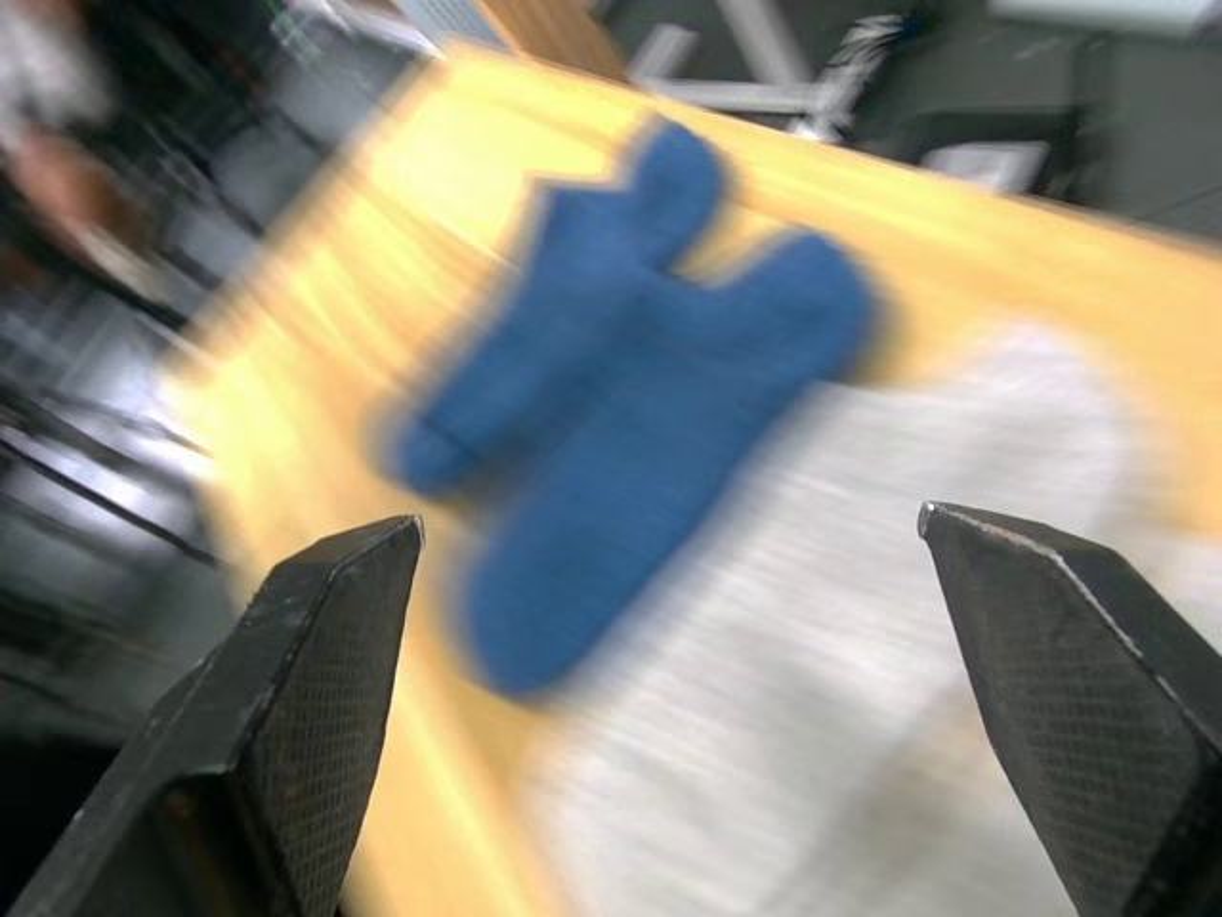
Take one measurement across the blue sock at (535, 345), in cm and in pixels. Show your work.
Actual size ≈ 17.8 cm
Edges: (437, 492), (683, 128)
Size in the image = √((683 - 437)² + (492 - 128)²) = 439 px
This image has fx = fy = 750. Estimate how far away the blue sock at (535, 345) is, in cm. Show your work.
Depth = focal length · actual size / size in the image = 750 · 17.8 / 439 = 30.4 cm
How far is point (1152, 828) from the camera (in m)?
0.062
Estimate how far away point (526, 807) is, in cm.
21.7
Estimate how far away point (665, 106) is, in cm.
33.4
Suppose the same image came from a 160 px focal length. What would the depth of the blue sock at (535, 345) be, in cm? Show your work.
Depth = focal length · actual size / size in the image = 160 · 17.8 / 439 = 6.5 cm
